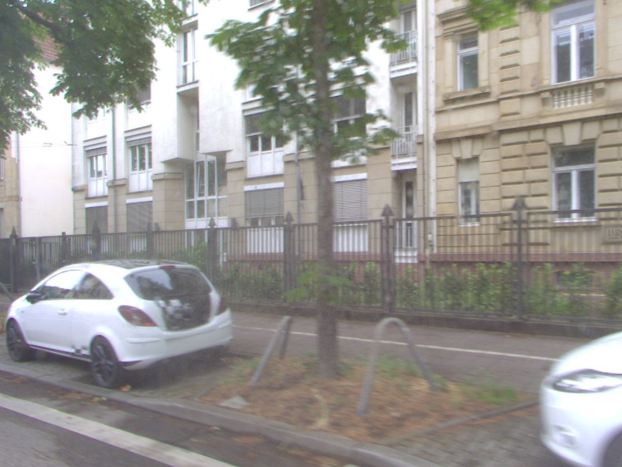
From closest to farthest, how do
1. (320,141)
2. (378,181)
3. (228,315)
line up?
(320,141) → (228,315) → (378,181)

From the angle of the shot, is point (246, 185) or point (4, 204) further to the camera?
point (4, 204)

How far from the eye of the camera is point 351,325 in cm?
889

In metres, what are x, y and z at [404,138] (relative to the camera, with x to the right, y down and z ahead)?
(1.01, -0.98, 5.13)

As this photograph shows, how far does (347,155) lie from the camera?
5103 mm

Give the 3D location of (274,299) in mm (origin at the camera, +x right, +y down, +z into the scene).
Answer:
(-842, 1533, 11728)

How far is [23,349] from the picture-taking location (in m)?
7.57

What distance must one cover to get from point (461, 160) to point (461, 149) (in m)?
0.38

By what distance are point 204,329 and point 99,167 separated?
958 inches

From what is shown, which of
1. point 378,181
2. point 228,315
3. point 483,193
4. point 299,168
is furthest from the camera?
point 299,168

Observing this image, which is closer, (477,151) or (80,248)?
(477,151)

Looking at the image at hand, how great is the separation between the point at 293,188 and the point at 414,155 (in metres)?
5.08

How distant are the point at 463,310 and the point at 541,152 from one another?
5.95 meters

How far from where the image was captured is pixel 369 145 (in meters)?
4.94

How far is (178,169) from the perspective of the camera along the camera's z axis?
76.8 ft

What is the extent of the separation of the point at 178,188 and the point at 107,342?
18032 millimetres

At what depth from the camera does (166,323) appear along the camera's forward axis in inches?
242

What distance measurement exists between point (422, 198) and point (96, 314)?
11018 millimetres

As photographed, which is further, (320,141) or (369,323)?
(369,323)

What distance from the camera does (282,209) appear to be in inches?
744

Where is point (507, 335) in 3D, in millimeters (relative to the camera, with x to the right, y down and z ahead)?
(3201, 1589, 7450)

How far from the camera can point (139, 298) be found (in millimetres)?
6111

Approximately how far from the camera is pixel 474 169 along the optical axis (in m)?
14.3
